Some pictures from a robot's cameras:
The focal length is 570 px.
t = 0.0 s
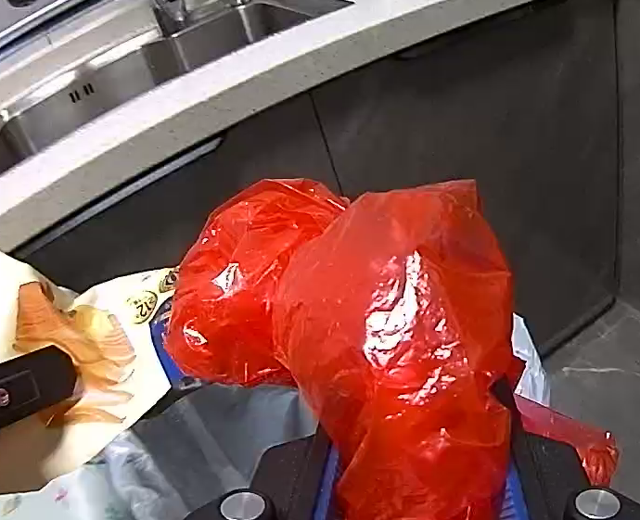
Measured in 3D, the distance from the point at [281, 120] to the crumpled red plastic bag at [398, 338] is 54.2 cm.
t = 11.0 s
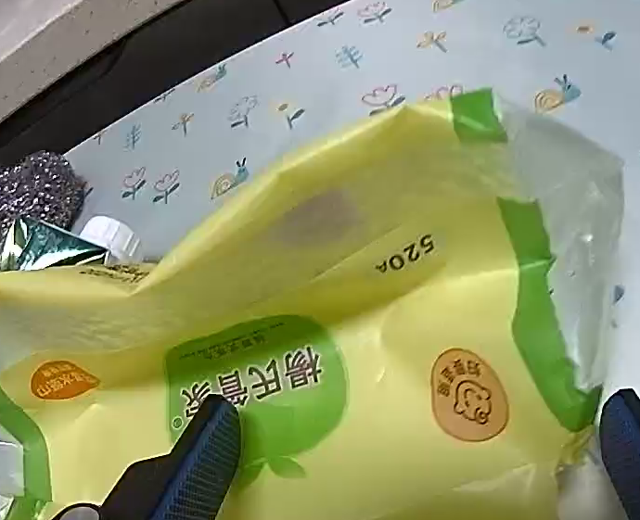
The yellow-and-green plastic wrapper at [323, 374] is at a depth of 12.0 cm.
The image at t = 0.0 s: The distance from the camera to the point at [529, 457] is 8.9 cm.
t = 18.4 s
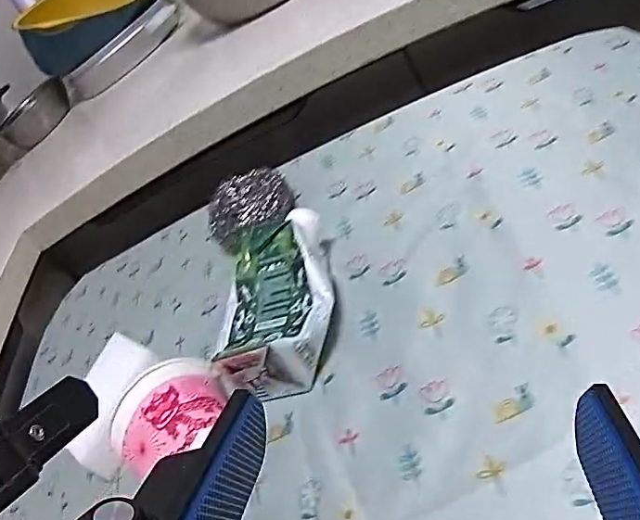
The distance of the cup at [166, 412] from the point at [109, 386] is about 10.4 cm.
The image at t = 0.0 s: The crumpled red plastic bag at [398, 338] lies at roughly 9.8 cm from the camera.
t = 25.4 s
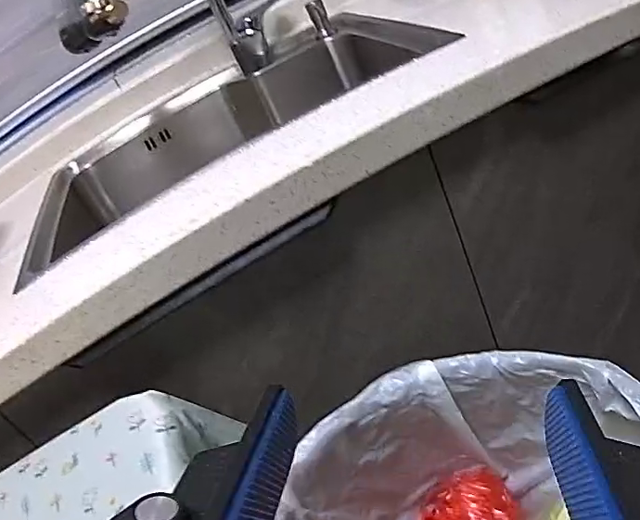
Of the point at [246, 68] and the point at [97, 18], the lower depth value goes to the point at [97, 18].
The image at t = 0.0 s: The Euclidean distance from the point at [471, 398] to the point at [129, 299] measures 15.8 cm.
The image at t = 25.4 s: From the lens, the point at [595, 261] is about 67.7 cm away.
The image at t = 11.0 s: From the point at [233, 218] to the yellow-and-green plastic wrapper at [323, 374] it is 3.8 cm.
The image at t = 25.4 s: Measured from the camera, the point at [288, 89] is 89.7 cm away.
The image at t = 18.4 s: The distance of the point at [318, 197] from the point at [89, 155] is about 37.9 cm.
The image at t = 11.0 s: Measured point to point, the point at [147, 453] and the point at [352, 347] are 5.6 cm apart.
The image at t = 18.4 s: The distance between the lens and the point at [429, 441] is 26.4 cm.
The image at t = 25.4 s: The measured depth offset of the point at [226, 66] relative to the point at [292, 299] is 40.1 cm.
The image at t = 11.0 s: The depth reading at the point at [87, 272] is 12.5 cm.
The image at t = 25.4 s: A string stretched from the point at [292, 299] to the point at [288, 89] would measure 46.4 cm.
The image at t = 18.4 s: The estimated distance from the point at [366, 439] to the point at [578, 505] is 11.5 cm.
